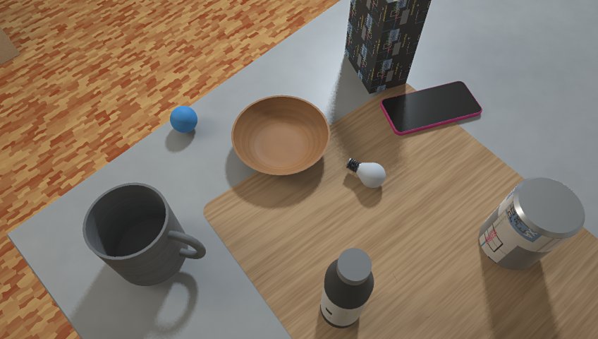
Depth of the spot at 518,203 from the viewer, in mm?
449 mm
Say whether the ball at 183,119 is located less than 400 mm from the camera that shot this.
No
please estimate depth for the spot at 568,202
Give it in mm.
448 mm
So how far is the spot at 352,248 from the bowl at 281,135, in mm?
290 mm
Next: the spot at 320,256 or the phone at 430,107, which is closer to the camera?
The spot at 320,256
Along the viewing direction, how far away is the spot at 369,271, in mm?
364 mm
